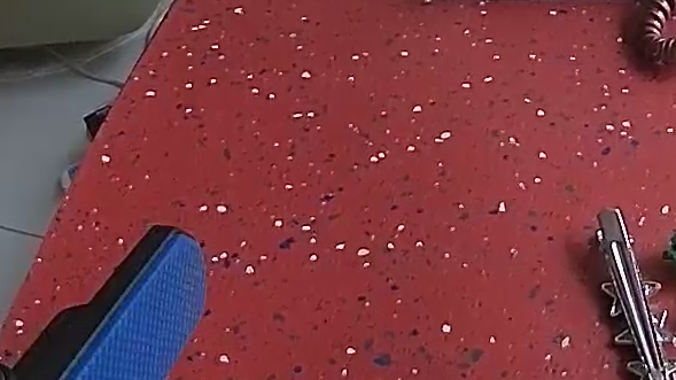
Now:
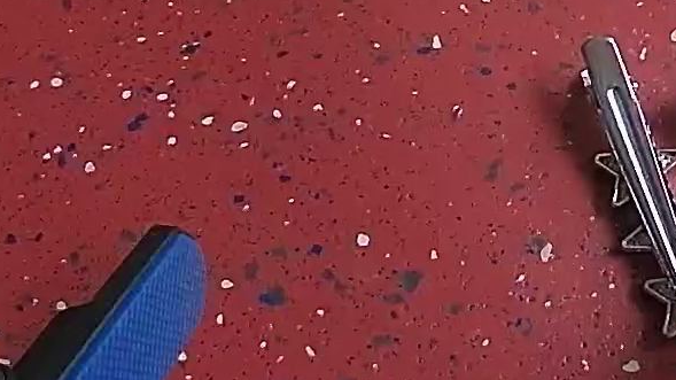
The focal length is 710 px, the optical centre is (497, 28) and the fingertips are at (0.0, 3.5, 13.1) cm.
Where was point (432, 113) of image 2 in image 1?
[496, 252]
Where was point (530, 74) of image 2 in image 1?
[563, 231]
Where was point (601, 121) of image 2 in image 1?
[606, 262]
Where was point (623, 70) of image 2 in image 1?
[624, 230]
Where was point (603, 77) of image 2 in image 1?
[609, 234]
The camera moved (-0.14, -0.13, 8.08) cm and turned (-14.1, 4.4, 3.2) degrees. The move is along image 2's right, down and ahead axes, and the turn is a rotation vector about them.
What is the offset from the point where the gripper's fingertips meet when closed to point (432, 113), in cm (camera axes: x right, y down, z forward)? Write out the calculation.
In image 1: (496, 252)
Lens distortion: too large to triangulate
Estimated depth ≈ 15.2 cm
Right of the camera = (x − centre x) × depth ÷ focal length = (432 − 497) × 15.2 ÷ 710 = -1.4 cm
Down from the camera = (y − centre y) × depth ÷ focal length = (113 − 28) × 15.2 ÷ 710 = 1.8 cm
From the fingertips = (right, down, depth) − fingertips = (-1.4, 1.8, 15.2) − (0.0, 3.5, 13.1) = (-1.4, -1.7, 2.1) cm
Between the fingers? no
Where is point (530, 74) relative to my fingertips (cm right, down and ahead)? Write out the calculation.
In image 1: (563, 231)
Lens distortion: too large to triangulate
Estimated depth ≈ 15.8 cm
Right of the camera = (x − centre x) × depth ÷ focal length = (530 − 497) × 15.8 ÷ 710 = 0.7 cm
Down from the camera = (y − centre y) × depth ÷ focal length = (74 − 28) × 15.8 ÷ 710 = 1.0 cm
From the fingertips = (right, down, depth) − fingertips = (0.7, 1.0, 15.8) − (0.0, 3.5, 13.1) = (0.7, -2.5, 2.7) cm
Between the fingers? no
